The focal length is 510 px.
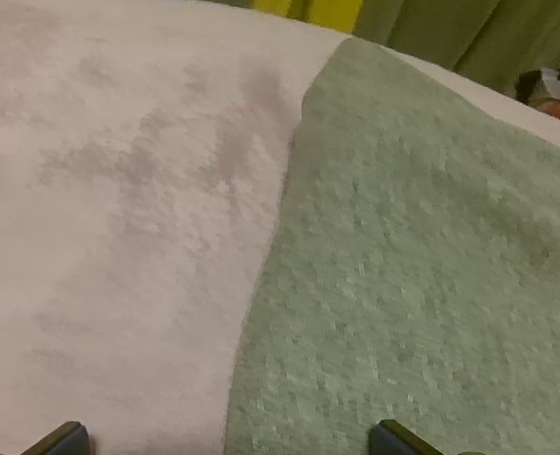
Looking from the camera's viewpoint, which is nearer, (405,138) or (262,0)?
(405,138)

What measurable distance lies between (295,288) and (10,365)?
11.6 cm

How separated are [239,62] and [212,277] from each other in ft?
0.638

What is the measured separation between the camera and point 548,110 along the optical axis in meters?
1.093

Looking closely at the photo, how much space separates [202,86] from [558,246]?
0.235 meters

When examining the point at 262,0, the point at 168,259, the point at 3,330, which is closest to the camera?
the point at 3,330

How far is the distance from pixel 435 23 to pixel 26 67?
3.261ft

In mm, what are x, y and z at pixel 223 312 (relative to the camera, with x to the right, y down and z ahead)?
(-24, 36, 217)

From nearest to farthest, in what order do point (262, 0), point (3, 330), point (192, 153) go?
point (3, 330), point (192, 153), point (262, 0)

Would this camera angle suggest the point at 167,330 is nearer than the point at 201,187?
Yes

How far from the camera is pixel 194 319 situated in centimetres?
21.1

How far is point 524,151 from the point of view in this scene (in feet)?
0.917

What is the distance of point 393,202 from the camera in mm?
225

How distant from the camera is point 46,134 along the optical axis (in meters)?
0.267

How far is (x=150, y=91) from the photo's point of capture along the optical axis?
31.3 centimetres

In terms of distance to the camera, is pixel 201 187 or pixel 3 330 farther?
pixel 201 187

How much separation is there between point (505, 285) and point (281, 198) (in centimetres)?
12.3

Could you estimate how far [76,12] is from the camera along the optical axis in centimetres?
37.5

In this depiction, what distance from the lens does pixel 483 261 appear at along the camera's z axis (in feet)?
0.724

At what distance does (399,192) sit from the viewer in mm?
229

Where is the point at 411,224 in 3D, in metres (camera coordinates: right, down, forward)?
(0.057, -0.003, 0.220)

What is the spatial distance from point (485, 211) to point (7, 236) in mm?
229

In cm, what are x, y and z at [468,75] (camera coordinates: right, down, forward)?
(46.6, -38.9, 117.5)
